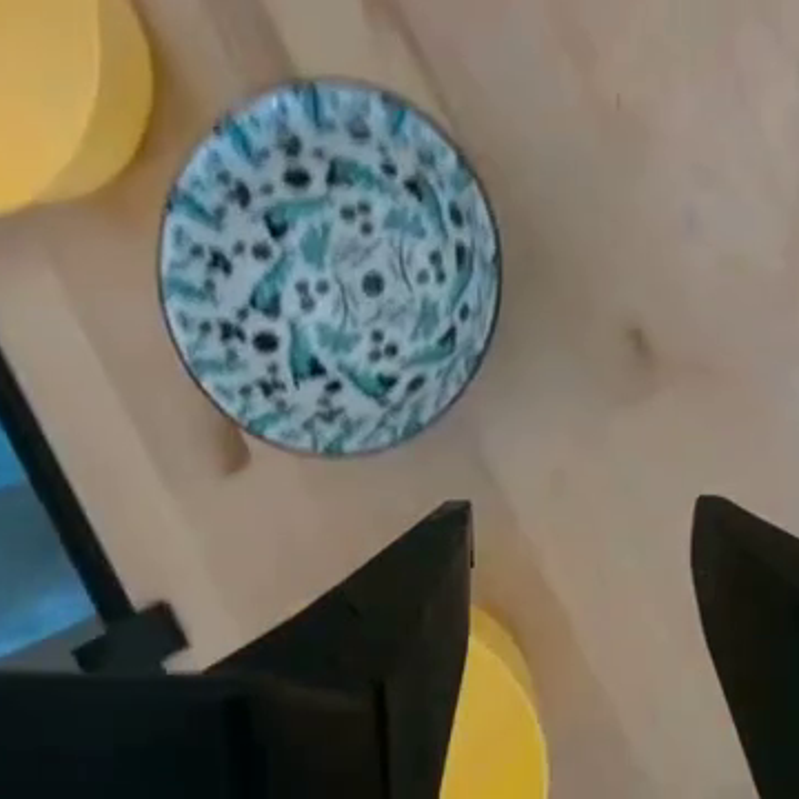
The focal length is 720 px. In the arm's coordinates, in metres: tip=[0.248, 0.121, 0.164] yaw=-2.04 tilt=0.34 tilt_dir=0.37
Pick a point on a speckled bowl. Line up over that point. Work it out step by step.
Speckled bowl: at (331, 265)
Going straight down, the gripper lands at: (650, 394)
Gap right in the image ≈ -0.122 m
Gap up in the image ≈ 0.049 m
Image right, in the arm's axes = (cos(yaw), sin(yaw)) = (cos(-2.04), sin(-2.04)) = (-0.452, -0.892)
Image up, in the arm's axes = (-sin(yaw), cos(yaw)) = (0.892, -0.452)
Move = gap right · image right + gap up · image up = -0.122 · (-0.452, -0.892) + 0.049 · (0.892, -0.452) = (0.099, 0.087) m
Target = tip + move = (0.248, 0.121) + (0.099, 0.087) = (0.347, 0.208) m
Distance to move = √(0.099² + 0.087²) = 0.132 m
Lined up to begin with (within 0.02 m)? 0.132 ≥ 0.02, so no
